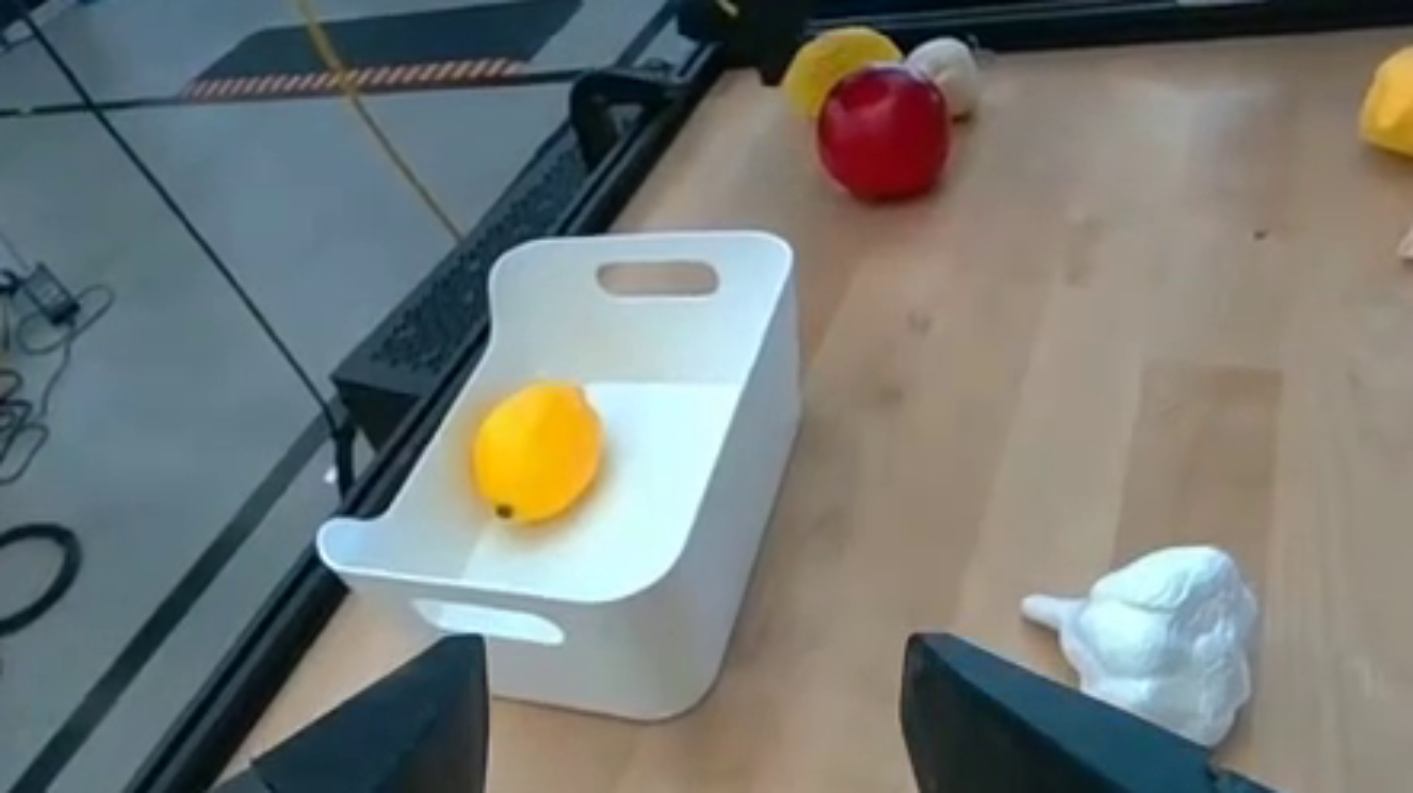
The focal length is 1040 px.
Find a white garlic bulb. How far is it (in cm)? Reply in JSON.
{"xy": [938, 59], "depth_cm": 58.3}
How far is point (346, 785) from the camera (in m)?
0.072
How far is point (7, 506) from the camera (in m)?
2.152
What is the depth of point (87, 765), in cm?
159.4
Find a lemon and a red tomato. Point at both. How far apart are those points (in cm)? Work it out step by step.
Lemon: at (541, 430), depth ≈ 43.2 cm
Red tomato: at (883, 126), depth ≈ 53.0 cm
Gap in the image plane ≈ 23.7 cm
Depth gap = 53.0 − 43.2 = 9.8 cm
Straight-line distance = √(gap in the image plane² + depth gap²) = √(23.7² + 9.8²) = 25.6 cm
